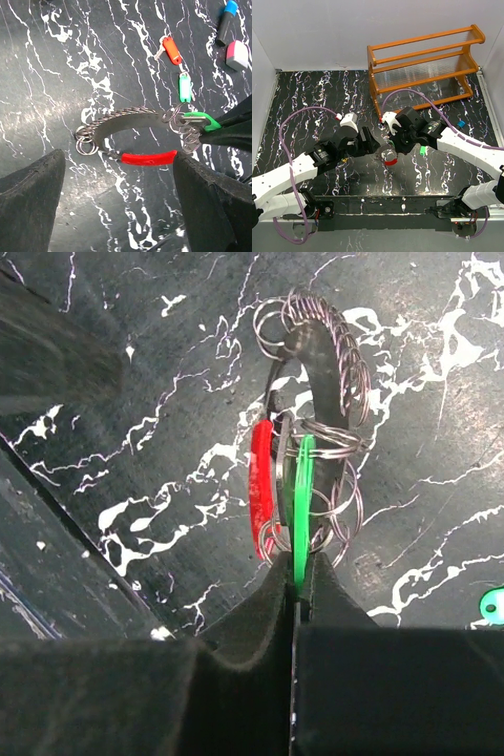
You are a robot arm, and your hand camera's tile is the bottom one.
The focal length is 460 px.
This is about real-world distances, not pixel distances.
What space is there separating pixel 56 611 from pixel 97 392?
26.5cm

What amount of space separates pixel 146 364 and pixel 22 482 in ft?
0.36

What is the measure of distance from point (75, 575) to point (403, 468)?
21.7 cm

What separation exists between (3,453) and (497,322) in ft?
0.95

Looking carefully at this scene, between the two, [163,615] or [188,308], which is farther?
[163,615]

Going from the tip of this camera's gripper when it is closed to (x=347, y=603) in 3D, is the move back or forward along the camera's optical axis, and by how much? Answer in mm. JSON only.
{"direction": "back", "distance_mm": 53}

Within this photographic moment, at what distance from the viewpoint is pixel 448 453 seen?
233mm

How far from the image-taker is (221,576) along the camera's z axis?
28.8 centimetres

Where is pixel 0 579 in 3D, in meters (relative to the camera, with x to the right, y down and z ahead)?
(-0.161, 0.050, 0.325)

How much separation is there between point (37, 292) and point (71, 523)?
131 mm

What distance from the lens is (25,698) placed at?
3.3 cm

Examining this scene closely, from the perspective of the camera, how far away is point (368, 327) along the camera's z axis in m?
0.23

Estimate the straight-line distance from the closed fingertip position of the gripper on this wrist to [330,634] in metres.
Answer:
0.12

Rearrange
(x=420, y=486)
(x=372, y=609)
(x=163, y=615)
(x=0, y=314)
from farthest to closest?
(x=163, y=615)
(x=372, y=609)
(x=420, y=486)
(x=0, y=314)

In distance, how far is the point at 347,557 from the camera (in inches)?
10.40

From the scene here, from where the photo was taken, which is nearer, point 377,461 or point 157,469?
point 377,461

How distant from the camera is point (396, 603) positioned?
26.6 centimetres

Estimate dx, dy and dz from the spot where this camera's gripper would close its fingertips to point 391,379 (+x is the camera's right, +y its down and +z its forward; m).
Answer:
(0.056, -0.084, 0.081)

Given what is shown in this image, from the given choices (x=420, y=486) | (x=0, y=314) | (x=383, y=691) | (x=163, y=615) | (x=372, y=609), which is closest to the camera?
(x=383, y=691)

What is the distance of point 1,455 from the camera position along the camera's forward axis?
300mm

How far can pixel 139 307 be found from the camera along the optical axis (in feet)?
0.82

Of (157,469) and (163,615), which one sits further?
(163,615)

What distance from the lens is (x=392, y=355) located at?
0.741ft

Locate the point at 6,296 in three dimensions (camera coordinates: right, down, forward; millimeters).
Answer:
(-38, -33, 79)

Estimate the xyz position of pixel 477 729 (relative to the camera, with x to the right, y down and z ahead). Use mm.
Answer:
(14, 15, 27)

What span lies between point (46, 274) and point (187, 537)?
0.520 feet

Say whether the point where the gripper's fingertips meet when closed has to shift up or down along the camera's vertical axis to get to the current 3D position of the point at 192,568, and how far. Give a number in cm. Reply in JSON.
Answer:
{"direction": "down", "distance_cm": 2.1}
